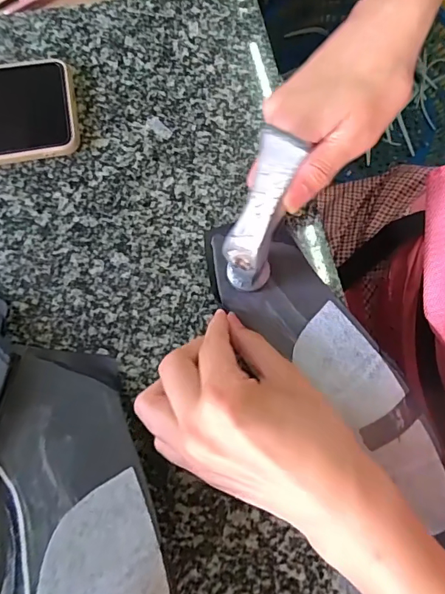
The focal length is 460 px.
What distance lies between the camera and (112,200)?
33.5 centimetres

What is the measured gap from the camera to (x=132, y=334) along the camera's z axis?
0.324 metres

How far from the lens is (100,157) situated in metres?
0.338

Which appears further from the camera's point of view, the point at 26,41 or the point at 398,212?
the point at 398,212

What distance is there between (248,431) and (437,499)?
14.7cm

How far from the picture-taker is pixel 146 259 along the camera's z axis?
32.9 centimetres

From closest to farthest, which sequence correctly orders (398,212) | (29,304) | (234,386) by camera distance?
(234,386) < (29,304) < (398,212)

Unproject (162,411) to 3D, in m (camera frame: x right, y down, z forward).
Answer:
(-0.033, 0.062, 0.274)

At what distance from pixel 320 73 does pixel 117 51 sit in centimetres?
18.8

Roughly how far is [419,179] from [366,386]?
11.26 inches

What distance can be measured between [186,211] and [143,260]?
0.154ft

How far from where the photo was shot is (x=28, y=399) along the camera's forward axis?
29.5 centimetres

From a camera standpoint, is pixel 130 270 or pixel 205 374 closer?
pixel 205 374

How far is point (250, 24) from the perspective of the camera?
35.3 cm

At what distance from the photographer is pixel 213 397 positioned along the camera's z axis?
0.780ft

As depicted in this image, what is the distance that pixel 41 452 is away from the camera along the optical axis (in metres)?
0.280

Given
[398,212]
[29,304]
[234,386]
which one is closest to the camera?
[234,386]

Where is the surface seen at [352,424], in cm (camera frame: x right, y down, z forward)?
(7.8, 7.5, 28.4)

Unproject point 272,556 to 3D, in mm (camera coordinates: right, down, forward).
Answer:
(32, 157, 308)

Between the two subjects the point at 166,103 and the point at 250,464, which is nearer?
the point at 250,464

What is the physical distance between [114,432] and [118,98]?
0.238 meters

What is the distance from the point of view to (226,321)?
0.995 ft

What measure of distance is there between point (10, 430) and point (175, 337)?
0.107m
